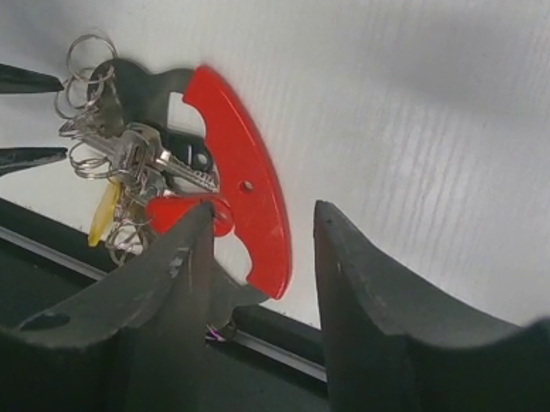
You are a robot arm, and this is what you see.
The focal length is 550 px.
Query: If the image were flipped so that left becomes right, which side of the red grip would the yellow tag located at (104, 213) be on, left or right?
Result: right
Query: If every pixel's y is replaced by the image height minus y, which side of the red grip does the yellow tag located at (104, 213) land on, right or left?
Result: left
